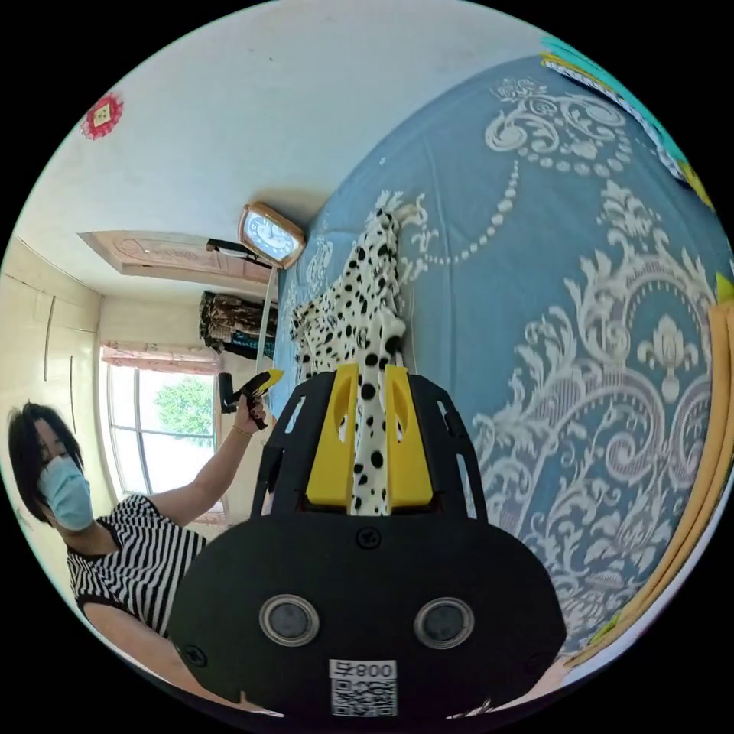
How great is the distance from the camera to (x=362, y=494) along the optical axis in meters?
0.376

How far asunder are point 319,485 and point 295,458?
0.013 m

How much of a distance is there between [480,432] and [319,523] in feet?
0.755

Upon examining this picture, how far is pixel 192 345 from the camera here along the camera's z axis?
2.705m

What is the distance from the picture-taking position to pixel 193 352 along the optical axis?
2.688 m

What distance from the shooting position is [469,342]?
0.251 m

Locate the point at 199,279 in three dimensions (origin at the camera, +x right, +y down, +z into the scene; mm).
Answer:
(-1928, -1051, 1846)

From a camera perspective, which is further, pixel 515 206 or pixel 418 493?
pixel 515 206

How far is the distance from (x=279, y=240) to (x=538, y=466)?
138.5 centimetres

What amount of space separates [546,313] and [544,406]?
0.310ft

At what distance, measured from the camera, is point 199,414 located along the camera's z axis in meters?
3.004

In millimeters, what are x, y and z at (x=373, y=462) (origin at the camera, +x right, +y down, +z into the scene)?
(9, 166, 372)

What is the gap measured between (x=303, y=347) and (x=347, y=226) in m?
0.441

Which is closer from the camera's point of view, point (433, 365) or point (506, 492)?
point (506, 492)

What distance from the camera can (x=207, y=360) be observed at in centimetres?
282.6

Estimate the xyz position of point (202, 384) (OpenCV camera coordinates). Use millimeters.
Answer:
(-2802, 204, 2962)

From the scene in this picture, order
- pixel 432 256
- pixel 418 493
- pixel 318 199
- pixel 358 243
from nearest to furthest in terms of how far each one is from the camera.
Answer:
1. pixel 418 493
2. pixel 432 256
3. pixel 358 243
4. pixel 318 199

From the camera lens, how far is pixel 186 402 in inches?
112.40

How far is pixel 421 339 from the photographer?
32.1cm

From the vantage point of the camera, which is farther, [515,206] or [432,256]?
[432,256]

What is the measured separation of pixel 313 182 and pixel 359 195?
366 millimetres

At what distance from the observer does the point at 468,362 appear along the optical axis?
250 millimetres

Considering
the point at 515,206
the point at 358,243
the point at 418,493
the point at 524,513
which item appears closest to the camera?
the point at 418,493
